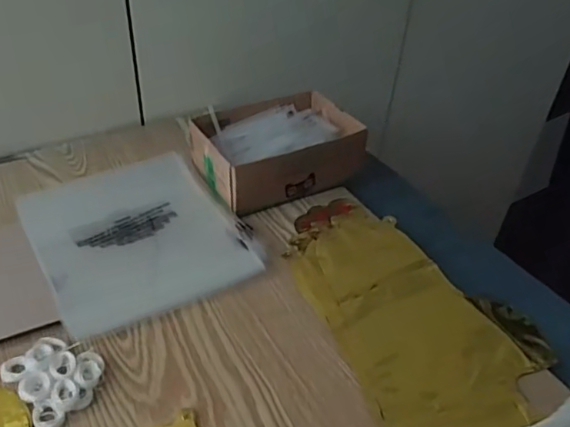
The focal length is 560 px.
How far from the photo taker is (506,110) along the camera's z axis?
136.4cm

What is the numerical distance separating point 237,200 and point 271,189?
4.6 cm

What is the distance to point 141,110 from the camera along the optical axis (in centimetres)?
81.3

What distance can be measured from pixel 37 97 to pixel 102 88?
8.9 centimetres

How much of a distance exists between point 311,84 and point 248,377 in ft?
2.204

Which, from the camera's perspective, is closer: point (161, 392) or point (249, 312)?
point (161, 392)

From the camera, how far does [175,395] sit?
0.461 m

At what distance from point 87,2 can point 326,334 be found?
526 mm

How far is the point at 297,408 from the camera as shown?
46.1cm

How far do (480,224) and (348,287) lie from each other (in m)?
1.036

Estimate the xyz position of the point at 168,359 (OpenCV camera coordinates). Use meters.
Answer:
(-0.106, 0.132, 0.490)

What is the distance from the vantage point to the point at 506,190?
145.1 cm

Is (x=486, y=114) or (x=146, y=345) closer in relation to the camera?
(x=146, y=345)

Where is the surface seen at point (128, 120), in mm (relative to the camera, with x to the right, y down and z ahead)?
(-226, -134, 802)

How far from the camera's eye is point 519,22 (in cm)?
125.3

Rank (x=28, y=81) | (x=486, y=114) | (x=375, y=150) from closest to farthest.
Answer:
(x=28, y=81) → (x=375, y=150) → (x=486, y=114)

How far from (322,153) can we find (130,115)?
30.0 cm

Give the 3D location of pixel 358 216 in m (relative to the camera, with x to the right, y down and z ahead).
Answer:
(0.084, 0.004, 0.661)

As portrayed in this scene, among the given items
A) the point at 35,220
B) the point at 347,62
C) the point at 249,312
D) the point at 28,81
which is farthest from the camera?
the point at 347,62

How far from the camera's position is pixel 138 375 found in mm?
473

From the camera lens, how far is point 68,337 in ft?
1.621

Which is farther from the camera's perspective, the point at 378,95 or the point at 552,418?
the point at 378,95

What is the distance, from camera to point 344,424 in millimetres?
451
